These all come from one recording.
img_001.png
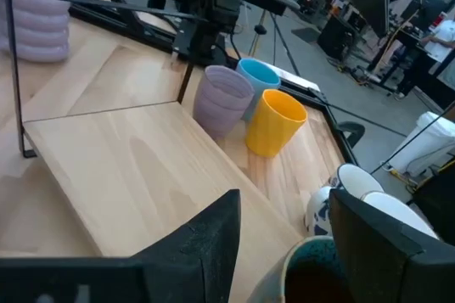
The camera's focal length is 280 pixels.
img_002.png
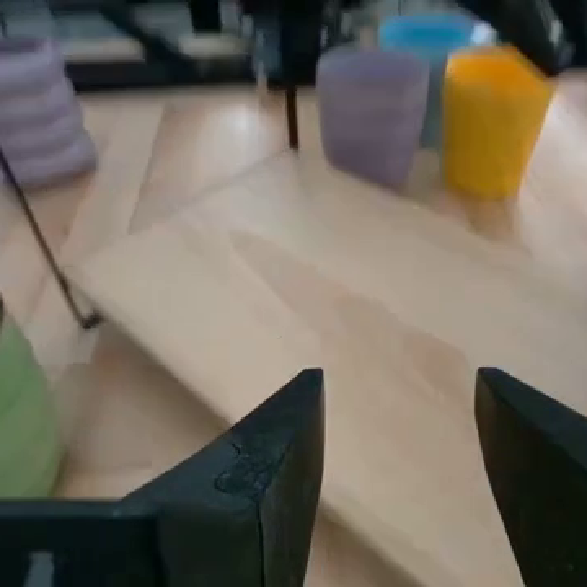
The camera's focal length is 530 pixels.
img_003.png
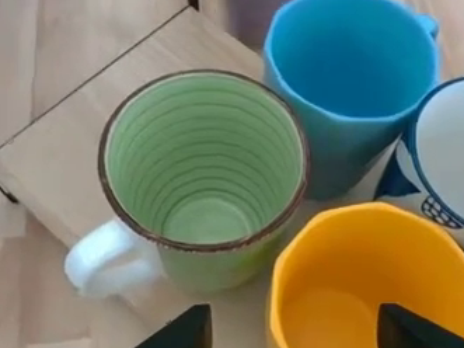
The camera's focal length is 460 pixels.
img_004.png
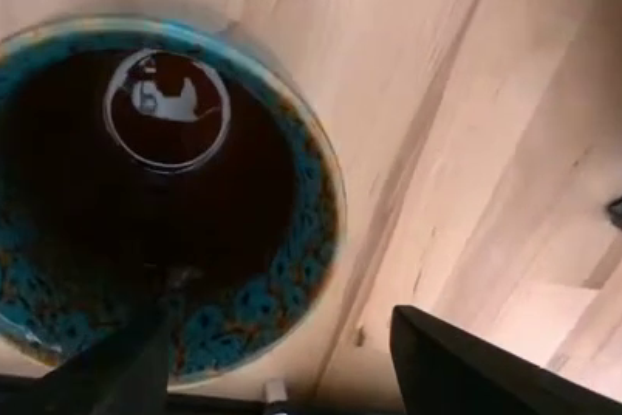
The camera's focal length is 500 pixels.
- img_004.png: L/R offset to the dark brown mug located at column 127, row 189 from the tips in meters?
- Probably 0.058 metres to the left.
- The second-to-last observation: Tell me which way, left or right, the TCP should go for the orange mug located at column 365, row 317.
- Should be right.
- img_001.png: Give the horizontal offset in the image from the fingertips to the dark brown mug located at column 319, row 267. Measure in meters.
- Just about 0.035 metres to the right.
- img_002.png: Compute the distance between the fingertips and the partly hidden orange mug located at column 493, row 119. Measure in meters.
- My estimate: 0.355 metres.
